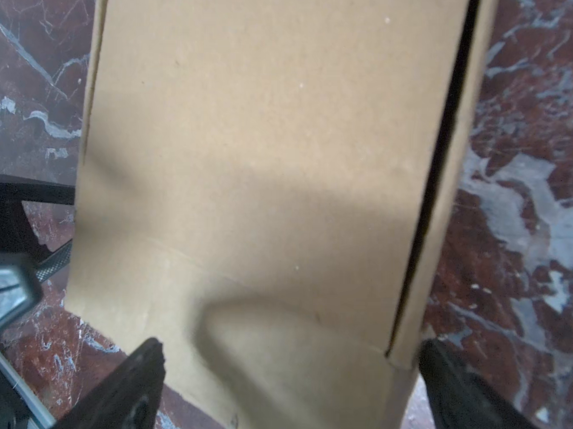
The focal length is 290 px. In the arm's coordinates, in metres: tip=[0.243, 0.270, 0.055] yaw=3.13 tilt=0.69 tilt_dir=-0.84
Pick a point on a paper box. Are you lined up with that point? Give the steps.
Paper box: at (266, 107)
Spot straight below the gripper: (285, 352)
Error right in the picture ≈ -0.001 m
Error up in the picture ≈ 0.074 m
Picture right, in the arm's axes = (cos(yaw), sin(yaw)) = (cos(3.13), sin(3.13)) = (-1.000, 0.012)
Picture up, in the arm's axes = (-sin(yaw), cos(yaw)) = (-0.012, -1.000)
Move = error right * picture right + error up * picture up = -0.001 * (-1.000, 0.012) + 0.074 * (-0.012, -1.000) = (0.000, -0.074) m
Target = tip + move = (0.243, 0.270) + (0.000, -0.074) = (0.243, 0.196) m
Length of the move = sqrt(0.000^2 + (-0.074)^2) = 0.074 m
Lined up (within 0.02 m)? 0.074 >= 0.02, so no
